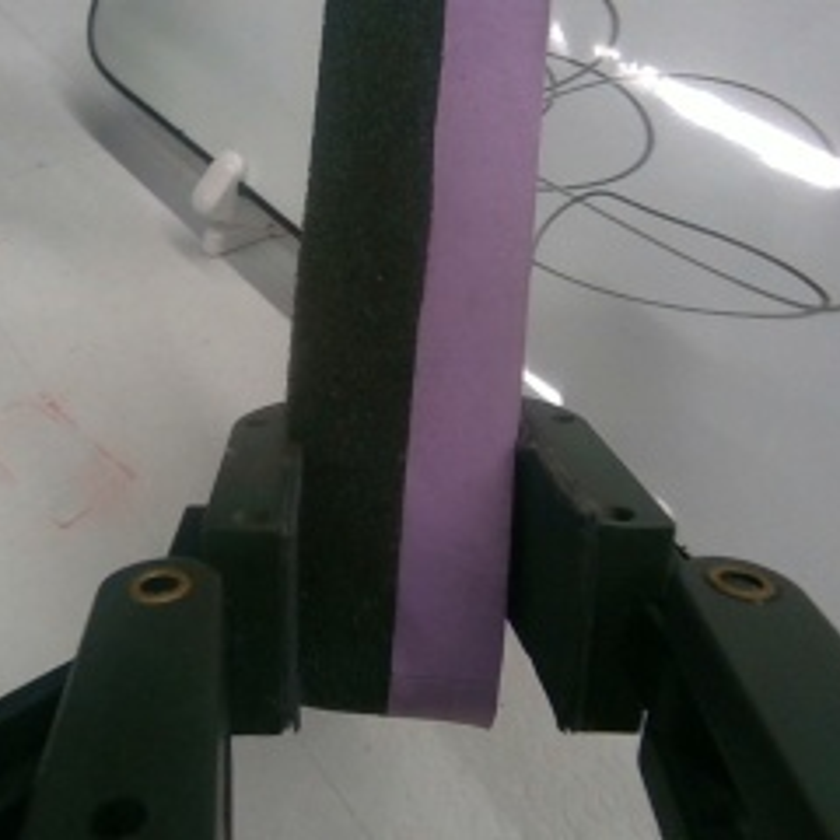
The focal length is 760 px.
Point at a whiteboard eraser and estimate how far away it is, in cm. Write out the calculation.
Location: (414, 330)
Endpoints: (290, 347), (524, 363)
Size in pixels = √((524 - 290)² + (363 - 347)²) = 235 px
Real size ≈ 2.8 cm
Depth = focal length × real size / size in pixels = 760 × 2.8 / 235 = 9.1 cm
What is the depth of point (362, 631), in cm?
8.9
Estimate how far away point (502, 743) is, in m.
0.167
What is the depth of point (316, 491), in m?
0.091
